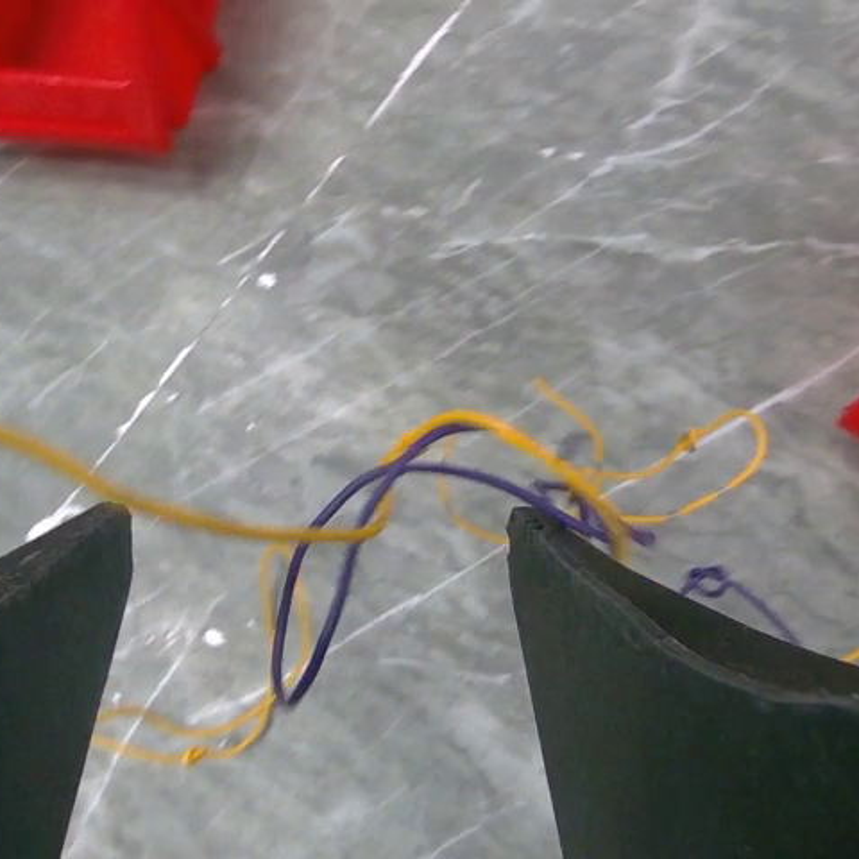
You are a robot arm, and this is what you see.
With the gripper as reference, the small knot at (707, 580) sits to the right.
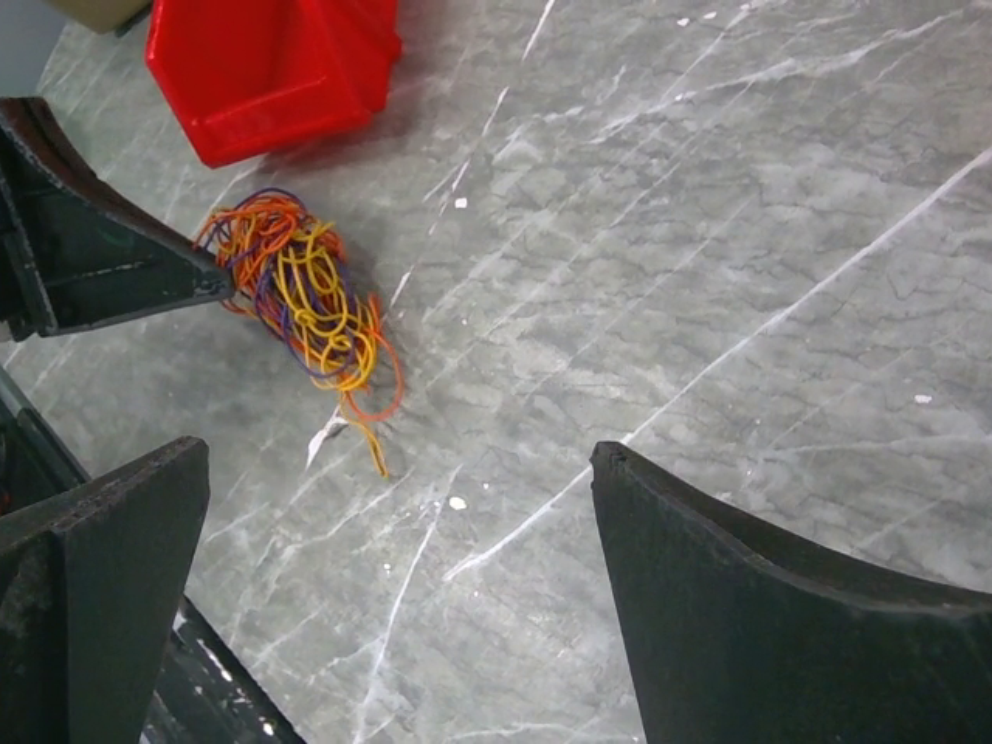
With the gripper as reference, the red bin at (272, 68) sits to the left.
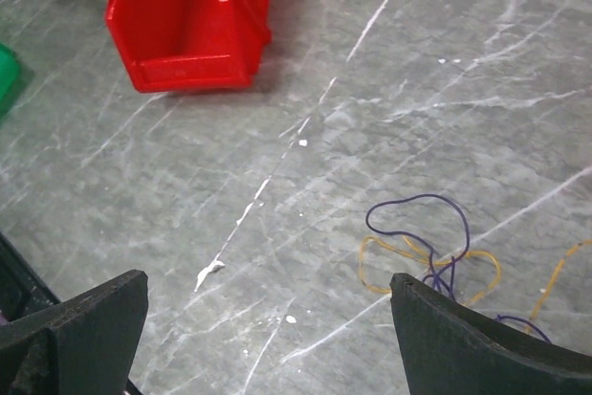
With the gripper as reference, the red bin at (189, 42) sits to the left.
